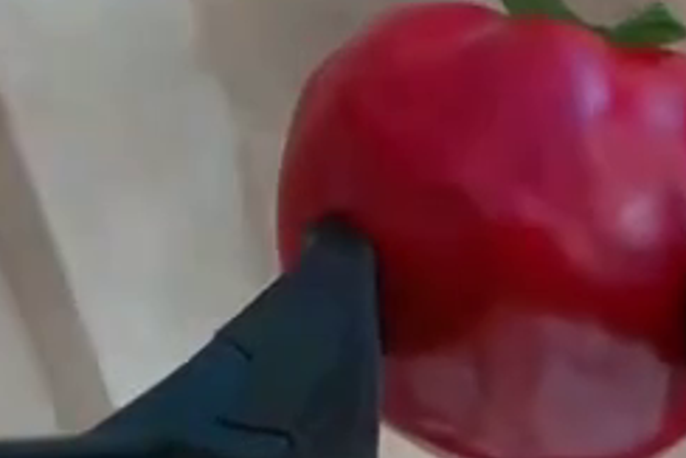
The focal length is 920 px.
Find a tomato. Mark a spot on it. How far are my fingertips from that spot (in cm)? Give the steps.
Where the fingertips would meet: at (561, 263), depth ≈ 10.9 cm
Tomato: at (535, 150), depth ≈ 10.1 cm
Ahead = object depth - fingertip depth = 10.1 - 10.9 = -0.8 cm
Right of the fingertips ≈ -0.4 cm
Down from the fingertips ≈ -1.4 cm
Total distance = sqrt(ahead^2 + right^2 + down^2) = sqrt((-0.8)^2 + (-0.4)^2 + (-1.4)^2) = 1.7 cm
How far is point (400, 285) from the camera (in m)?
0.10
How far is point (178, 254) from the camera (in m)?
0.17
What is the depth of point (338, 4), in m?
0.15
